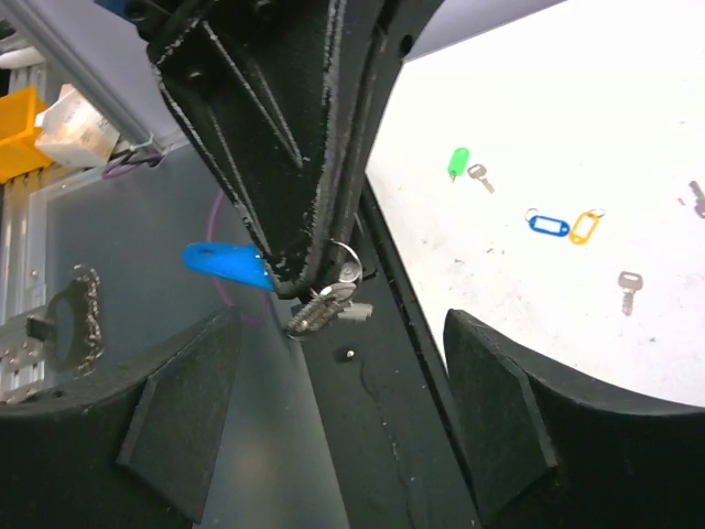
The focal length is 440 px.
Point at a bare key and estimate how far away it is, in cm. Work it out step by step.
Position in the image: (628, 289)
Edge pixels: (630, 272), (630, 314)
Apparent span = 314 - 272 = 42 px
Real span ≈ 5.1 cm
Depth = focal length · real span / apparent span = 440 · 5.1 / 42 = 53.4 cm
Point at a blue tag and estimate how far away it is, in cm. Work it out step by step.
Position in the image: (548, 226)
Edge pixels: (527, 221), (568, 230)
Apparent span = √((568 - 527)² + (230 - 221)²) = 42 px
Real span ≈ 5.0 cm
Depth = focal length · real span / apparent span = 440 · 5.0 / 42 = 52.4 cm
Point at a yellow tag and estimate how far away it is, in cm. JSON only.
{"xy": [584, 228], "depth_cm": 53.8}
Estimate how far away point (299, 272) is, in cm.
12.2
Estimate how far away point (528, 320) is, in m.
0.507
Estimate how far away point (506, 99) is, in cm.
64.5
